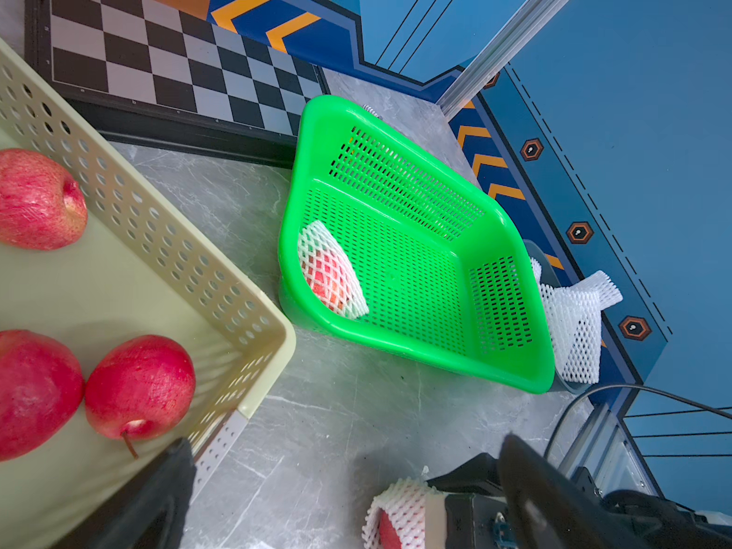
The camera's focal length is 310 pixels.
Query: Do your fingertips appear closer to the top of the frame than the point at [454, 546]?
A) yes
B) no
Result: A
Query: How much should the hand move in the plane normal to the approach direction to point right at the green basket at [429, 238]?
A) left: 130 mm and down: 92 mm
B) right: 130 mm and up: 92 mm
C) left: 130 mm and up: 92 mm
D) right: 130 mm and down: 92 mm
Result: D
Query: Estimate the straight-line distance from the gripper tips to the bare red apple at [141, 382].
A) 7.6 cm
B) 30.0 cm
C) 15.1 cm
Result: C
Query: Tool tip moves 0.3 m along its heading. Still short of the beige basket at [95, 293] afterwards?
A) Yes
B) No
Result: B
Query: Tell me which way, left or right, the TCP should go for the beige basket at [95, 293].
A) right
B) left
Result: B
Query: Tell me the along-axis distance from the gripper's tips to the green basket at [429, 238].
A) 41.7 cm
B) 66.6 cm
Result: A
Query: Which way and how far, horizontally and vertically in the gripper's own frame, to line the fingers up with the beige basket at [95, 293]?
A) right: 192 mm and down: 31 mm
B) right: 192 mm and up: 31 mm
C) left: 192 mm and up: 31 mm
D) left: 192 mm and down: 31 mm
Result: D
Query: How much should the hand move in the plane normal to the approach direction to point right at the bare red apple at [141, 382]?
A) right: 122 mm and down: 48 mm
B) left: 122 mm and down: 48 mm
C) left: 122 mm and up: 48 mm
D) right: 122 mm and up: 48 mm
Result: B
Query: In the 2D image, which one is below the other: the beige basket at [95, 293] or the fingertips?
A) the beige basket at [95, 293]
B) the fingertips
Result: B
